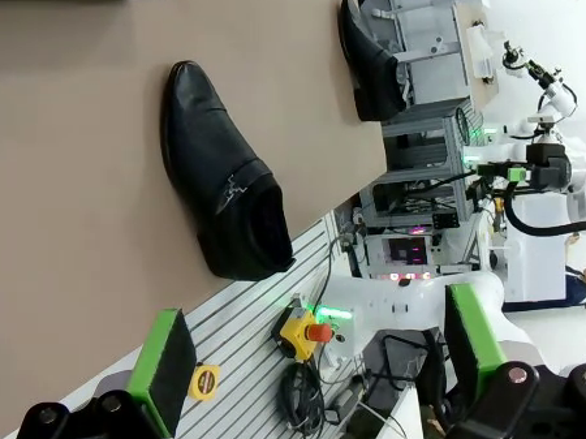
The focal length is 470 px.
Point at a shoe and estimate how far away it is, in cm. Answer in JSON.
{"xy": [232, 193], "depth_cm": 51.6}
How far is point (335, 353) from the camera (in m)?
1.047
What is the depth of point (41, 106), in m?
0.389
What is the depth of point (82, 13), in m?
0.432
